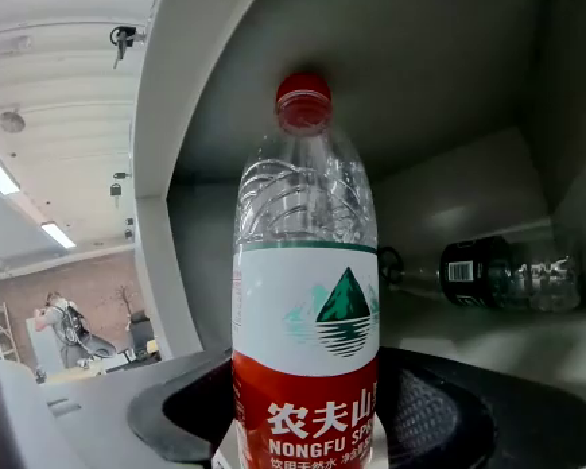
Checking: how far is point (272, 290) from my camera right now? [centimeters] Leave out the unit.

7.0

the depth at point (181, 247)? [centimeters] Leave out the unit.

18.3

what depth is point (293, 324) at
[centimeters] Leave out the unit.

6.6

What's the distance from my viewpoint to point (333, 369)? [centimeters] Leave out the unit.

6.3

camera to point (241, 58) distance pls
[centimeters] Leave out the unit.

8.3

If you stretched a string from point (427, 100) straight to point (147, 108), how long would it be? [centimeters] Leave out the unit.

21.0

